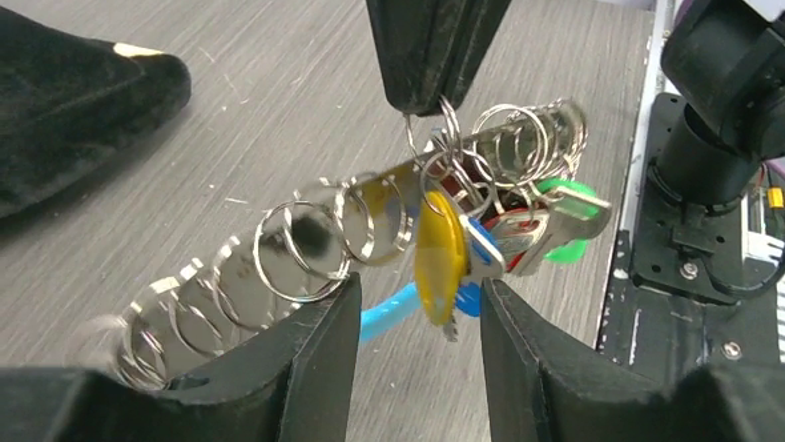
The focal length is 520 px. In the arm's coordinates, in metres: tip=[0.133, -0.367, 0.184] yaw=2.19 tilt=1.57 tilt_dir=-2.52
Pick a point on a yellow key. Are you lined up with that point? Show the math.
Yellow key: at (439, 257)
Spot straight below the gripper: (418, 285)
Offset right in the image ~ 0.006 m
Offset up in the image ~ 0.000 m
Image right, in the arm's axes = (cos(yaw), sin(yaw)) = (cos(2.19), sin(2.19)) = (-0.580, 0.814)
Image up, in the arm's axes = (-sin(yaw), cos(yaw)) = (-0.814, -0.580)
Move = offset right * image right + offset up * image up = 0.006 * (-0.580, 0.814) + 0.000 * (-0.814, -0.580) = (-0.003, 0.005) m
New position = tip + move = (0.133, -0.367) + (-0.003, 0.005) = (0.130, -0.362) m
Distance to move = sqrt((-0.003)**2 + 0.005**2) = 0.006 m
Lined up (within 0.02 m)? 0.006 < 0.02, so yes
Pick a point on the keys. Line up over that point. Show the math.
Keys: at (512, 230)
Spot straight below the gripper: (418, 285)
Offset right in the image ~ 0.028 m
Offset up in the image ~ 0.017 m
Image right, in the arm's axes = (cos(yaw), sin(yaw)) = (cos(2.19), sin(2.19)) = (-0.580, 0.814)
Image up, in the arm's axes = (-sin(yaw), cos(yaw)) = (-0.814, -0.580)
Move = offset right * image right + offset up * image up = 0.028 * (-0.580, 0.814) + 0.017 * (-0.814, -0.580) = (-0.030, 0.013) m
New position = tip + move = (0.133, -0.367) + (-0.030, 0.013) = (0.103, -0.354) m
Distance to move = sqrt((-0.030)**2 + 0.013**2) = 0.033 m
Already lined up (within 0.02 m)? 0.033 >= 0.02, so no
